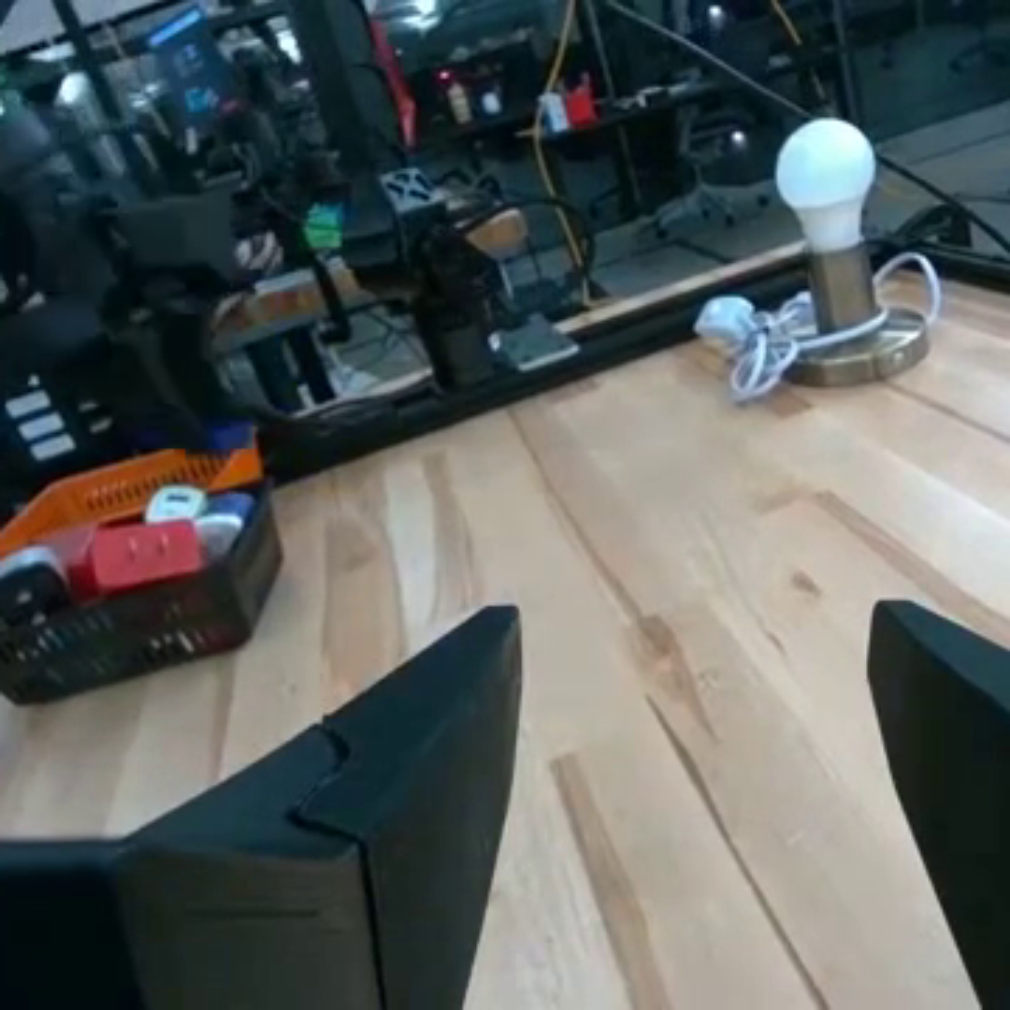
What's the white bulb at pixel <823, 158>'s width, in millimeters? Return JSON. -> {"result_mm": 58}
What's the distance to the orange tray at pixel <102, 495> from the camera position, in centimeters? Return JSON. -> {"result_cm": 61.4}
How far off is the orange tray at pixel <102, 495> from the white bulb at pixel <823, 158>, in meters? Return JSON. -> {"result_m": 0.523}
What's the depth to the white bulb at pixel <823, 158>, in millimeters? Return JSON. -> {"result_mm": 573}
